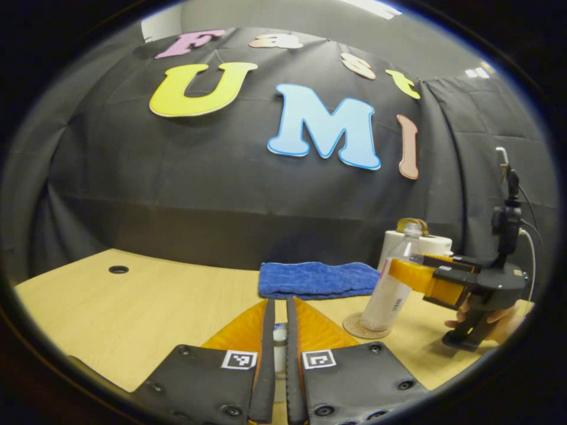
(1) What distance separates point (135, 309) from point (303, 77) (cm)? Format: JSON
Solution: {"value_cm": 93.8}
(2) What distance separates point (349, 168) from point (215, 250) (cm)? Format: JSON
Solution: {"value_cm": 50.9}
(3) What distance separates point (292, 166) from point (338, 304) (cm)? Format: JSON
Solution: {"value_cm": 43.7}
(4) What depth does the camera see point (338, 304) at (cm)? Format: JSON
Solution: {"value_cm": 36.9}
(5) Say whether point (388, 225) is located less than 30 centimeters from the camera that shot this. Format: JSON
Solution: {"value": false}
